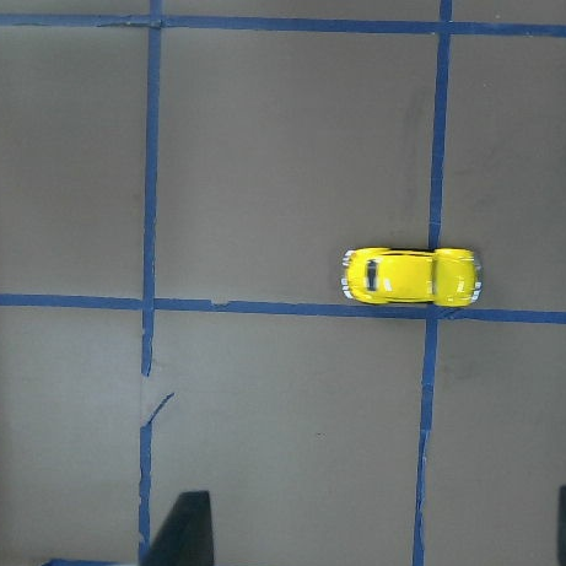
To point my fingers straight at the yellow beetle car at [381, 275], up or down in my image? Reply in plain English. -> In image space, the end effector points at the yellow beetle car at [381, 275] after moving up.
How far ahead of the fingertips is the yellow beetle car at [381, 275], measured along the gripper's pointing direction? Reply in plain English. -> In the gripper's forward direction, the gap from the tips to the yellow beetle car at [381, 275] measures 30.7 cm.
